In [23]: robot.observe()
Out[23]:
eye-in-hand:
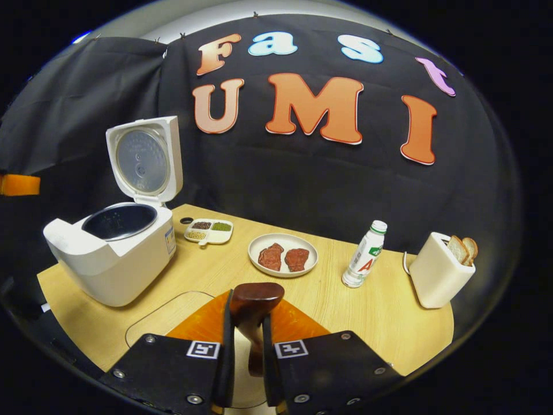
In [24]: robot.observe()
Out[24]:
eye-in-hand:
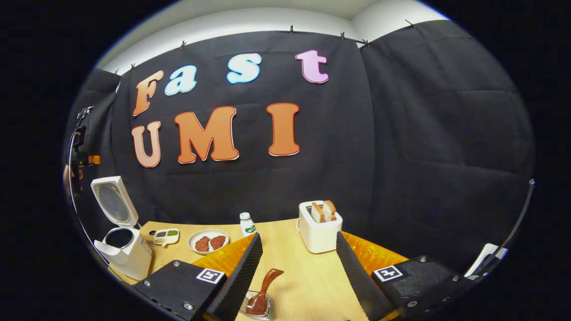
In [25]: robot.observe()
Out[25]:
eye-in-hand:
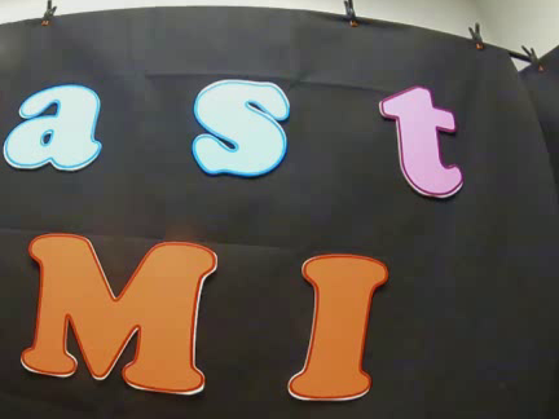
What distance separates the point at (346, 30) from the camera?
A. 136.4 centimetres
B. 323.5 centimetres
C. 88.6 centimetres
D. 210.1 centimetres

C

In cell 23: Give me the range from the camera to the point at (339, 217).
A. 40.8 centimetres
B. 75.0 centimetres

B

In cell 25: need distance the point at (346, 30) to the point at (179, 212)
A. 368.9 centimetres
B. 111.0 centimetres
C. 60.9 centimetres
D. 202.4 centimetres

C

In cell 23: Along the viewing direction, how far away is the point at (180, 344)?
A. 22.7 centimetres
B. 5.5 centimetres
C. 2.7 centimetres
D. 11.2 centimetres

B

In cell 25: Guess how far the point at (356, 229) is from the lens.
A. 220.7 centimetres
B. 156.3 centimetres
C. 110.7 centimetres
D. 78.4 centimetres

D

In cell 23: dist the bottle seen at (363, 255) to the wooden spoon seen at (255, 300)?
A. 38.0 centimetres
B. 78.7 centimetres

A

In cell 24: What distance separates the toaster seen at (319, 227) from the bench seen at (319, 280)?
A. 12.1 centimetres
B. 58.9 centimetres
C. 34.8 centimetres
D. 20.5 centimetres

D

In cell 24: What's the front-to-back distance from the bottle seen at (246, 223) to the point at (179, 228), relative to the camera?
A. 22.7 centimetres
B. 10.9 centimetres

A

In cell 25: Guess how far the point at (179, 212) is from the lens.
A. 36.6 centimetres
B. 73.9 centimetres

B

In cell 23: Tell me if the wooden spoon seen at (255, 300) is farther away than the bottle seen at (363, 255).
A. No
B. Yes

A

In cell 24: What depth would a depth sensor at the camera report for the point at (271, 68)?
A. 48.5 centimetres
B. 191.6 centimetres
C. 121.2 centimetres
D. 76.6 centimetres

D

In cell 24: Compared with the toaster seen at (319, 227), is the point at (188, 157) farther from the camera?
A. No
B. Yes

B

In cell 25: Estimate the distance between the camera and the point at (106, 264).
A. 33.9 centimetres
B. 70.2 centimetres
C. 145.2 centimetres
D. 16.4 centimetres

B

